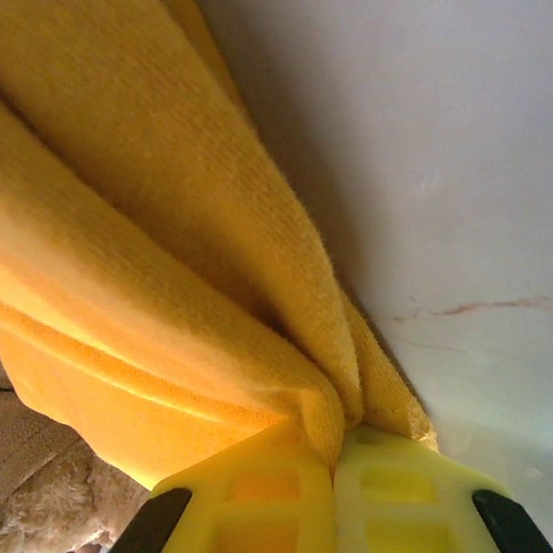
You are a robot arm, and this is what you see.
- Wrist camera up/down from the tool axis toward the teddy at [13, 484]: down
- forward distance from fingertips along the approach axis to the teddy at [13, 484] (inches): 4.3
- hand lateral shift for the teddy at [13, 484] (inches; positive means right): -7.4
